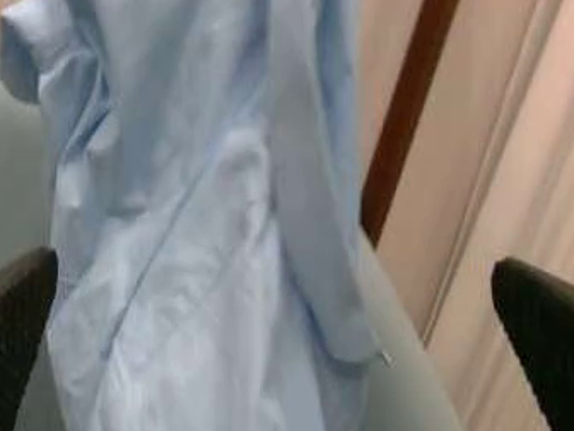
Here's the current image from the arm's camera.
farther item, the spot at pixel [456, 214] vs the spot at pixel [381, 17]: The spot at pixel [456, 214].
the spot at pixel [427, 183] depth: 1.097 metres.
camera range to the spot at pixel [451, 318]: 1.137 metres.
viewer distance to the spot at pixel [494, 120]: 1.129 metres.
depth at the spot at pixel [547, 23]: 1.049 metres.
